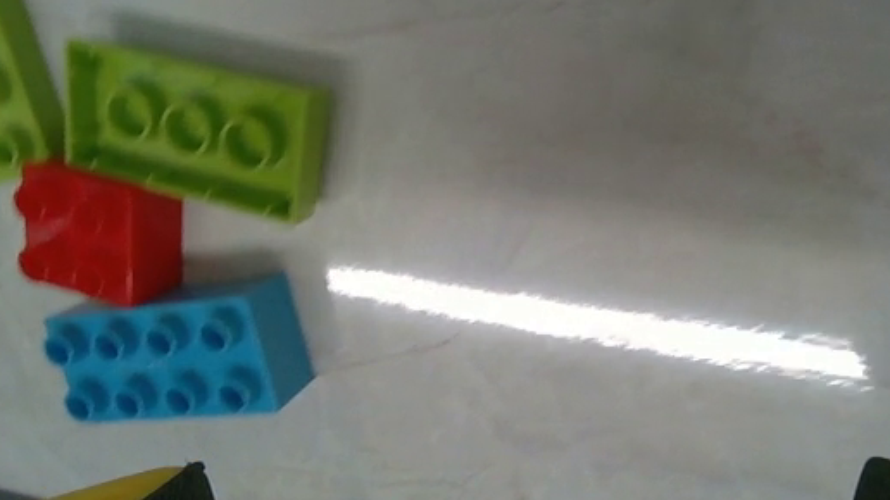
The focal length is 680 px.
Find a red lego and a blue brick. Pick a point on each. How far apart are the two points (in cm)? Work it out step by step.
Red lego: pixel (102, 242), depth ≈ 16.6 cm
Blue brick: pixel (206, 352), depth ≈ 16.7 cm
Offset in the image plane ≈ 3.7 cm
Depth offset = 16.7 − 16.6 = 0.1 cm
Distance = √(offset in the image plane² + depth offset²) = √(3.7² + 0.1²) = 3.7 cm
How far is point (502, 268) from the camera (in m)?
0.165
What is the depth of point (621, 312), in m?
0.161
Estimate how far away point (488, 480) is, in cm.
18.3
